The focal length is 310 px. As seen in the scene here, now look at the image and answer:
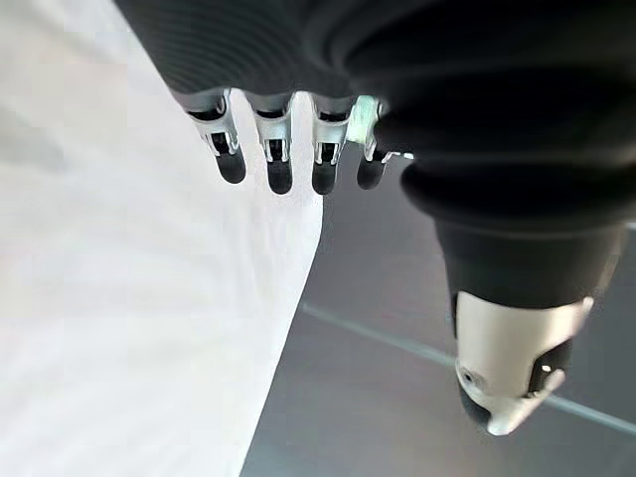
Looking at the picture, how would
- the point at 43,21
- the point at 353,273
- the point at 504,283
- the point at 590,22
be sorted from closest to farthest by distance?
1. the point at 590,22
2. the point at 504,283
3. the point at 43,21
4. the point at 353,273

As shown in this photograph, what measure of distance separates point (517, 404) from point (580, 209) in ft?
0.177

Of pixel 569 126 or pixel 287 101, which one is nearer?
pixel 569 126

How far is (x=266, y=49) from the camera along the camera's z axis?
0.206ft

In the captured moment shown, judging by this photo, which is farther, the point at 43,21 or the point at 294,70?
the point at 43,21

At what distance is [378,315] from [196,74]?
983mm

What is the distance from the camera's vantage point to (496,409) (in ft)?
0.267

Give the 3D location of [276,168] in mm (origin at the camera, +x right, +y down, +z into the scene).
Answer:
(-23, -43, 153)

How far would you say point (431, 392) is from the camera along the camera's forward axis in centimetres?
102.6

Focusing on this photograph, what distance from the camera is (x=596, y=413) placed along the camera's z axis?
38.47 inches

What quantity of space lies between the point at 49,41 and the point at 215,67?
3.12 inches

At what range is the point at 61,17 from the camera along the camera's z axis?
104 mm

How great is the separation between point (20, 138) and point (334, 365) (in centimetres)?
101.5

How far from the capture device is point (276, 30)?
0.057 metres

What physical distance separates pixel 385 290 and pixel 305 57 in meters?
0.965

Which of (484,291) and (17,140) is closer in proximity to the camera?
(484,291)

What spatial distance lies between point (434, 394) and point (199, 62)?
3.773 feet

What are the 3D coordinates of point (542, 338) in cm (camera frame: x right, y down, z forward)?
(4.7, 1.8, 6.7)

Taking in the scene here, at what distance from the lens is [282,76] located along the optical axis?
7.2 centimetres

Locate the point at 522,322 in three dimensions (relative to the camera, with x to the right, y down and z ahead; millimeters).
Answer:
(43, 15, 67)

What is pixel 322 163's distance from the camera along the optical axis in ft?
0.505

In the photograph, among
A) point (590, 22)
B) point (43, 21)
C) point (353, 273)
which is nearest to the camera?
point (590, 22)

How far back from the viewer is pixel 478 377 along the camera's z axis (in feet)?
0.259
